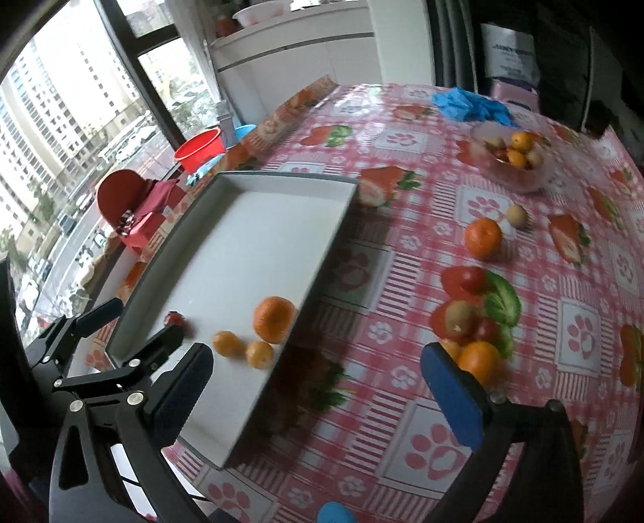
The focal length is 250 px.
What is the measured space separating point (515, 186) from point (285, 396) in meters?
0.338

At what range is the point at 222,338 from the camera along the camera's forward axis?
196 mm

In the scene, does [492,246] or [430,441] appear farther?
[492,246]

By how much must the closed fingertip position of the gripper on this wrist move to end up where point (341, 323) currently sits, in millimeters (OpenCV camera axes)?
(20, 4, 74)

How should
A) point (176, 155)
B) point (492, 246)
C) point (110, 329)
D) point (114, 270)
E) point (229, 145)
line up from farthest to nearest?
point (229, 145) > point (176, 155) > point (114, 270) > point (110, 329) > point (492, 246)

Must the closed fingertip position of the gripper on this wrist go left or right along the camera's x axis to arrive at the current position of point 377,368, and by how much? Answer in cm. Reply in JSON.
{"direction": "right", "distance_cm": 4.6}

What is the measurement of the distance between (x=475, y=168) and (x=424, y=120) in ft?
0.522

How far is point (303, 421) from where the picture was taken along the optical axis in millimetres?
168

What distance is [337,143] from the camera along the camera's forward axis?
1.152 ft

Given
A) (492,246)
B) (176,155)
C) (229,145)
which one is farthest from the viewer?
(229,145)

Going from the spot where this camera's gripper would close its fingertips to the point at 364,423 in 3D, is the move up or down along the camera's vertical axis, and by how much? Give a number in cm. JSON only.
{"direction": "down", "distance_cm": 7.3}

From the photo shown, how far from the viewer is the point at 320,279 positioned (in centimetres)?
20.3

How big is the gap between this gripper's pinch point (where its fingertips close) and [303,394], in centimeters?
7.7

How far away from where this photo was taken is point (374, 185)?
279 millimetres

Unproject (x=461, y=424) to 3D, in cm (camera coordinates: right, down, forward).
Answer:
(5.1, 5.2, 6.4)

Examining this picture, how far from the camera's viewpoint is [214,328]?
0.224 meters

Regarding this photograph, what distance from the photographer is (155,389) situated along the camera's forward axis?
6.8 cm

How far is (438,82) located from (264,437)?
4.657ft

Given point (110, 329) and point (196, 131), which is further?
point (196, 131)

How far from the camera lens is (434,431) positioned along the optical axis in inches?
5.46

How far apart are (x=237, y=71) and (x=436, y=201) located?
5.706ft

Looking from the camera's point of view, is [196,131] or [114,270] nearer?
[114,270]

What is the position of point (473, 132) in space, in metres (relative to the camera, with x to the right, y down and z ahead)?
(0.204, -0.184, 0.233)

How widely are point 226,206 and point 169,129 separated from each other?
151.9 centimetres

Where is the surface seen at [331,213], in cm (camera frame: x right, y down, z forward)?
(1.8, -6.7, 26.6)

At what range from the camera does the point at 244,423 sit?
0.467ft

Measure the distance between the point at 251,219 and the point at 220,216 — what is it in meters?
0.055
